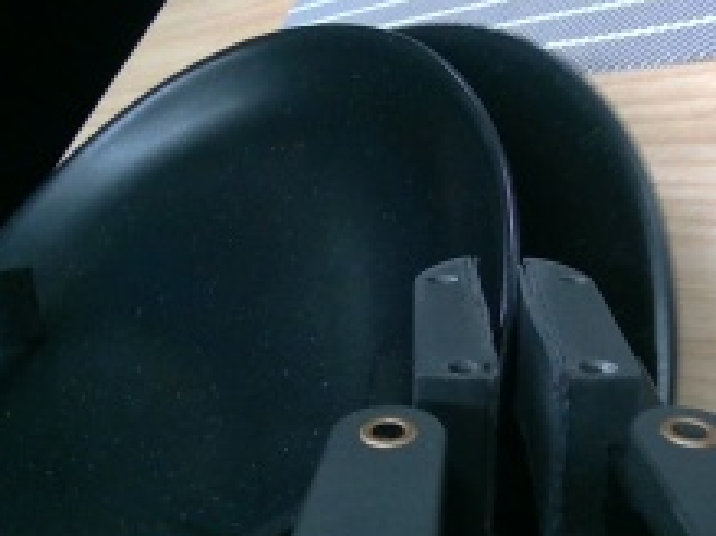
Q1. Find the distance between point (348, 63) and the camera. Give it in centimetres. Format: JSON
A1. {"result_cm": 19.6}

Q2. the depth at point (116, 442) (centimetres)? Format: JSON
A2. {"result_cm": 21.0}

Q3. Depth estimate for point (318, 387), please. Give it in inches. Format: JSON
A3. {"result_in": 6.9}

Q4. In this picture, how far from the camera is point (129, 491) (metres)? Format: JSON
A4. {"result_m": 0.199}

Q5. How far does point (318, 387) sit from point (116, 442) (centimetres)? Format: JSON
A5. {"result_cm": 7.1}

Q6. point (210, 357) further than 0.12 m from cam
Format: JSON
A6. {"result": true}

